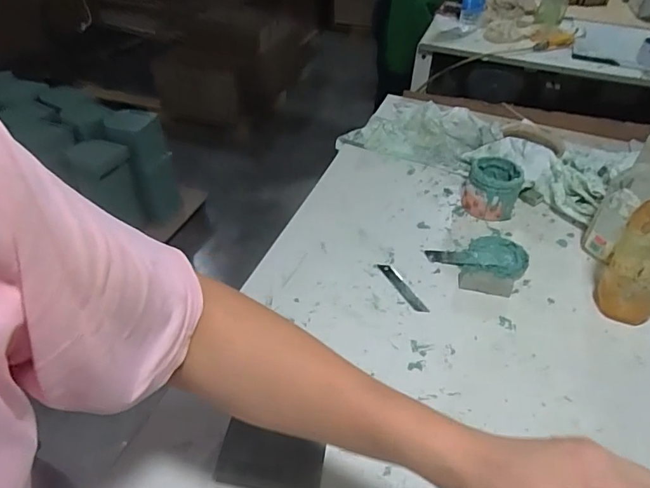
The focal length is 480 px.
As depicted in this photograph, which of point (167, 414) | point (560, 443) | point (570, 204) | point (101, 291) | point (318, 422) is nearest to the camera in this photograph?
point (101, 291)

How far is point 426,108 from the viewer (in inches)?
40.17

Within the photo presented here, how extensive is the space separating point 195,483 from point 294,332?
0.746 feet

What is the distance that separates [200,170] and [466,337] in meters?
1.638

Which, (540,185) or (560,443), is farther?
(540,185)

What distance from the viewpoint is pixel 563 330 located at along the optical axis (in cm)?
61.9

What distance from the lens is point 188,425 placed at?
1.636ft

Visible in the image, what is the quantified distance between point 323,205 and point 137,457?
1.537ft

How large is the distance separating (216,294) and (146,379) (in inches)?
2.90

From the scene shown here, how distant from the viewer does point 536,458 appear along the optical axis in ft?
0.909

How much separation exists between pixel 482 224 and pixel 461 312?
0.654 ft

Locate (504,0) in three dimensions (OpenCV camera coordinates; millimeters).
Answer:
(560, -758, 1498)

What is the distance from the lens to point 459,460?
0.286 metres

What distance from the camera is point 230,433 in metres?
0.458

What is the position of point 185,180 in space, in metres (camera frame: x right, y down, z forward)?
(-0.562, -0.256, 1.943)

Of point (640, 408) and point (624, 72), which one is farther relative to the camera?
point (624, 72)

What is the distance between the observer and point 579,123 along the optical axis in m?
1.050

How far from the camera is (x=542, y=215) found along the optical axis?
79.1cm

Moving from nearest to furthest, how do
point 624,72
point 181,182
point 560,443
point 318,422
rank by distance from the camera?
point 560,443, point 318,422, point 624,72, point 181,182

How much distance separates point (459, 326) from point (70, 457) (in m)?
0.454

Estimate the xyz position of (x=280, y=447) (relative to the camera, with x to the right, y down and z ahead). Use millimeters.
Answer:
(-42, 193, 459)

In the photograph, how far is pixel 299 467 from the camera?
45.0 centimetres

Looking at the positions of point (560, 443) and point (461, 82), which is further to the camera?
point (461, 82)
